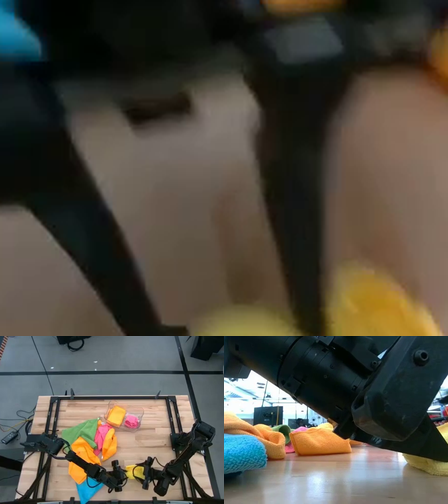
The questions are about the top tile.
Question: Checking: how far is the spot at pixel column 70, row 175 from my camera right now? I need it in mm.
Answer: 170 mm

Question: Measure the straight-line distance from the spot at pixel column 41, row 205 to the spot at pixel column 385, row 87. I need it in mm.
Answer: 164 mm

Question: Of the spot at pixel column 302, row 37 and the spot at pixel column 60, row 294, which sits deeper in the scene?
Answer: the spot at pixel column 60, row 294

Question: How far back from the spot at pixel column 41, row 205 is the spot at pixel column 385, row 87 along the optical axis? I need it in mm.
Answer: 111 mm

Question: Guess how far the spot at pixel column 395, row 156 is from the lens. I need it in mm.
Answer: 250 mm

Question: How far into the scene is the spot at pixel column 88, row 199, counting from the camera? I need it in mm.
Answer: 172 mm

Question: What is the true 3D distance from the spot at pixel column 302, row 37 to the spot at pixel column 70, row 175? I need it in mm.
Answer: 68 mm

